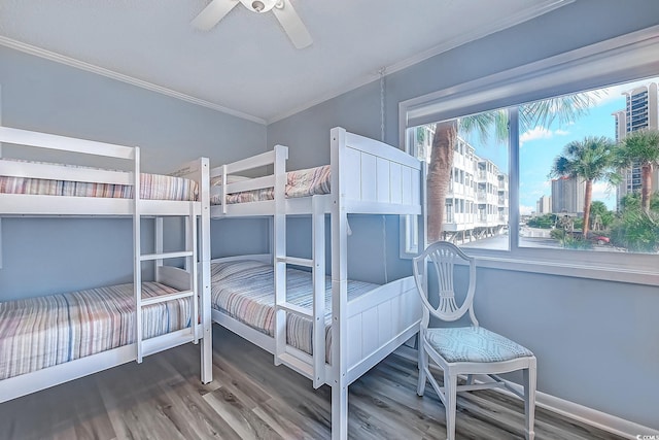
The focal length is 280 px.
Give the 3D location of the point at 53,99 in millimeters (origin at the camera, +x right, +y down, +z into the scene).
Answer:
(-2289, -998, 2297)

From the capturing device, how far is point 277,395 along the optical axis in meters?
1.93

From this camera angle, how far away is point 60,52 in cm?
223

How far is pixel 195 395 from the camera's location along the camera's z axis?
194cm

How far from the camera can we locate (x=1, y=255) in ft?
6.84

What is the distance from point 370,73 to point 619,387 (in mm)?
2842

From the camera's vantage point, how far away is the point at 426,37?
209cm

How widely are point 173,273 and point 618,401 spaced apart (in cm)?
314

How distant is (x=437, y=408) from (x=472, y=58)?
8.07 feet

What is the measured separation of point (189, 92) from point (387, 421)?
340cm

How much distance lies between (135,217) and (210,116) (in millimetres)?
1988

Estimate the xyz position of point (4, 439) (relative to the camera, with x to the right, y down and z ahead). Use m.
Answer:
(-1.76, 1.19, 1.51)

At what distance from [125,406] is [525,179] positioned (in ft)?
10.2

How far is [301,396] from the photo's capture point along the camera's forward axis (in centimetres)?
192

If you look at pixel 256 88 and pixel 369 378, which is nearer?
pixel 369 378

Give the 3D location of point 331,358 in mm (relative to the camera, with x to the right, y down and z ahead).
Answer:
(8, 724, 1456)

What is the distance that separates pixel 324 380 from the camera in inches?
57.9

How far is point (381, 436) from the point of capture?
5.12 ft

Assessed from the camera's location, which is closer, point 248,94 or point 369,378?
point 369,378

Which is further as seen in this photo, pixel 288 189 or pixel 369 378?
pixel 369 378

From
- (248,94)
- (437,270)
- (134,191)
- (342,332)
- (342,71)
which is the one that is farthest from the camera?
(248,94)

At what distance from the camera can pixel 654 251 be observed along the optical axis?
155cm

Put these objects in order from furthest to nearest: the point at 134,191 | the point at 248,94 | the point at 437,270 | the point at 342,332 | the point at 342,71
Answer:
1. the point at 248,94
2. the point at 342,71
3. the point at 437,270
4. the point at 134,191
5. the point at 342,332
